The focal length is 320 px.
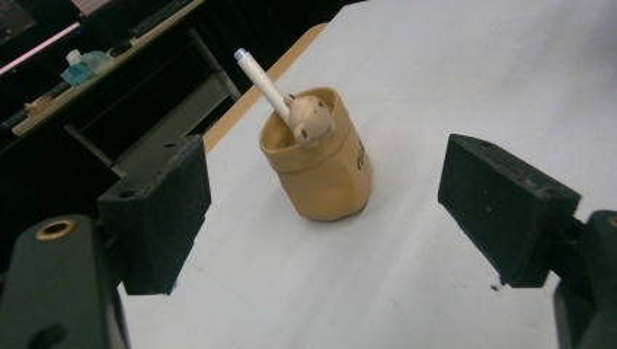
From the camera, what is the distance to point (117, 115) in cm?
146.6

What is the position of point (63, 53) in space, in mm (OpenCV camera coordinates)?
(-1027, -511, 1310)

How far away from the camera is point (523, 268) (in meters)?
0.075

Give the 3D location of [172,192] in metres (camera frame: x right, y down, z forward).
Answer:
(-0.035, 0.005, 0.082)

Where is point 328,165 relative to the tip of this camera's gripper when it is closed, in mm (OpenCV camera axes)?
(9, -2, 112)

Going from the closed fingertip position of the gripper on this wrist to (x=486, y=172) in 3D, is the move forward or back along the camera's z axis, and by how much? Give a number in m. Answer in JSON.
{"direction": "back", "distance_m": 0.023}

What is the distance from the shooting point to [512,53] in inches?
11.88

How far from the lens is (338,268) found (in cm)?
22.5

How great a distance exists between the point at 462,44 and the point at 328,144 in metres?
0.243

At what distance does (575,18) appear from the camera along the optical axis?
0.966 feet

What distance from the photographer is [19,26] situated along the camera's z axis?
47.95 inches

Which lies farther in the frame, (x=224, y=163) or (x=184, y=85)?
(x=184, y=85)

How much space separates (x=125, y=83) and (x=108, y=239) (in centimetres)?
167.3

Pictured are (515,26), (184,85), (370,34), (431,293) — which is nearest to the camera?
(431,293)

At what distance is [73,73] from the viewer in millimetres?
1063

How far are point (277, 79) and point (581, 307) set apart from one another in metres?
0.541

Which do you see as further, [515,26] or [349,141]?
[515,26]

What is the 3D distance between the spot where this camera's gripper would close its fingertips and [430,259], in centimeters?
13.1

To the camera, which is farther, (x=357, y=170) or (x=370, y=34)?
(x=370, y=34)

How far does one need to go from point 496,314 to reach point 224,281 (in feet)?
0.644

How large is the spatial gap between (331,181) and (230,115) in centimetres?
36.6

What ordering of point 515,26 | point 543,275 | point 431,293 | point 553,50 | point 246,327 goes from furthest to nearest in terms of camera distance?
point 515,26 → point 553,50 → point 246,327 → point 431,293 → point 543,275

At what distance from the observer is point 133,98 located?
150.6 centimetres

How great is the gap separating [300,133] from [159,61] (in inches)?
64.78

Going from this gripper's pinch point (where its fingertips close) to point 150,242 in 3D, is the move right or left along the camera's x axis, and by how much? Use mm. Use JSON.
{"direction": "left", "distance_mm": 41}

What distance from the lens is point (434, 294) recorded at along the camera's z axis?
18.5cm

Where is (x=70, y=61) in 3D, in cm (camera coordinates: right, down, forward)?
(-83.3, -39.6, 109.5)
